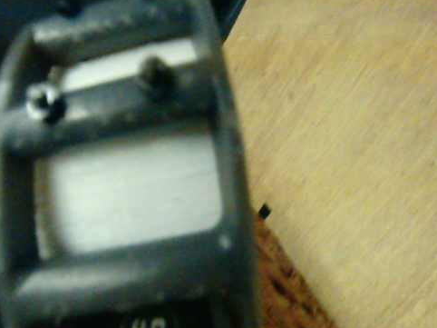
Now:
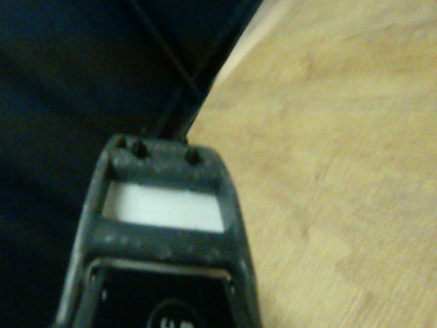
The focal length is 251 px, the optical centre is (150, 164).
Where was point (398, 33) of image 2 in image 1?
out of view
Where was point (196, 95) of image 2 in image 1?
out of view
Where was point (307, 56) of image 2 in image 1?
out of view
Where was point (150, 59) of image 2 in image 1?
out of view
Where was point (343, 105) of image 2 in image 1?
out of view
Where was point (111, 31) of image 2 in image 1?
out of view
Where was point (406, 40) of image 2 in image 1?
out of view
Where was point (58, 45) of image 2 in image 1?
out of view
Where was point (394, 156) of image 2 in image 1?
out of view
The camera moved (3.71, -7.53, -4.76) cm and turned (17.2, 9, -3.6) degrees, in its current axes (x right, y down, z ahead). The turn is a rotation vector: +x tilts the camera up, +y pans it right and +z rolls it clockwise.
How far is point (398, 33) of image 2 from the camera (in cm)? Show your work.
Same point in image 1: out of view, so can't triangulate
Depth by eye ≈ 23.8 cm
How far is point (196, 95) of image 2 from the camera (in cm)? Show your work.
Same point in image 1: out of view, so can't triangulate
Depth by eye ≈ 59.4 cm
